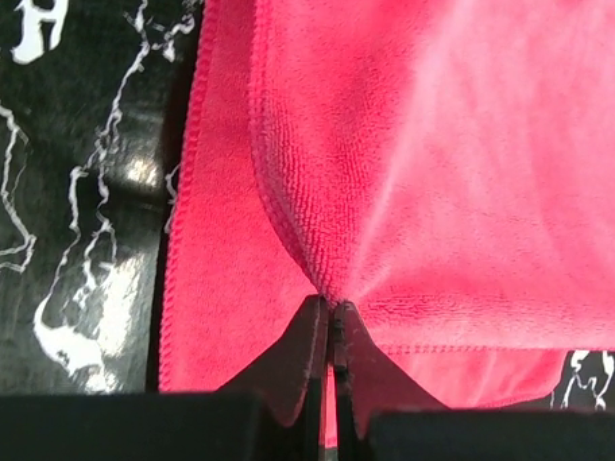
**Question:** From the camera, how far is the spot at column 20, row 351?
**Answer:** 19.7cm.

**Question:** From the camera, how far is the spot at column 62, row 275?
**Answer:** 19.8cm.

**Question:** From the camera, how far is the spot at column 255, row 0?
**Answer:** 20.0cm.

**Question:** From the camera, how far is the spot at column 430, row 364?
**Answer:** 28.9cm.

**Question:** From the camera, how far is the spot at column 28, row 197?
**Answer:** 18.8cm.

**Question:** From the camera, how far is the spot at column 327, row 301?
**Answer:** 13.6cm.

